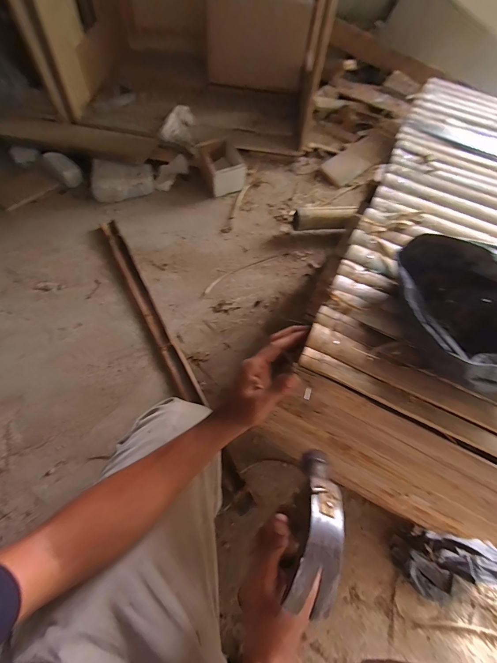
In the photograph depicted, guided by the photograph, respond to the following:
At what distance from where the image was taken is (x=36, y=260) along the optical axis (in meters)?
0.919

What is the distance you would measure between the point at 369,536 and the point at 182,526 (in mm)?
495

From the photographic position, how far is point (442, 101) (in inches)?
23.69

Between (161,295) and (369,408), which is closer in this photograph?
(369,408)

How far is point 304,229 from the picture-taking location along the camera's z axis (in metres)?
0.998

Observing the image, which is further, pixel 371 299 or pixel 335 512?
pixel 371 299

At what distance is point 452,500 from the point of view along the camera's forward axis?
408mm

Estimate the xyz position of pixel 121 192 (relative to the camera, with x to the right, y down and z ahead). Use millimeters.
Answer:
(-445, -486, 1045)

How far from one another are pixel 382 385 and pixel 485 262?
6.24 inches

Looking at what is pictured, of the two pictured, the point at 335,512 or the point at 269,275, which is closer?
the point at 335,512

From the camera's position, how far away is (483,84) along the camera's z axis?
1481mm

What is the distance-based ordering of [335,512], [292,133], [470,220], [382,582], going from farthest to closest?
[292,133], [382,582], [470,220], [335,512]

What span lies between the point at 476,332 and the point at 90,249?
102.6 centimetres

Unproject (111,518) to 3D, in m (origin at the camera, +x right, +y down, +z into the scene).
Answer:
(-0.151, 0.207, 0.330)

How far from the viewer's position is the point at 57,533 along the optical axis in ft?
1.027

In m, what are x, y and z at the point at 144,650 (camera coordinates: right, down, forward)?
(-0.112, 0.341, 0.319)

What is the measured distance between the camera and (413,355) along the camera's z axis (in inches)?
12.75

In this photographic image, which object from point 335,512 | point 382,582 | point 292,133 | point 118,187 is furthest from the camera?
point 292,133

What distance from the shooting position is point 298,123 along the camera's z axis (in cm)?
122.9

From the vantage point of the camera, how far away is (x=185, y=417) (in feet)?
1.499

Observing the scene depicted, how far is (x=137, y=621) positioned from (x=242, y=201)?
1.116 metres

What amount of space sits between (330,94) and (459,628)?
181.1 cm

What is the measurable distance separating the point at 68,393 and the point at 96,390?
6.8cm
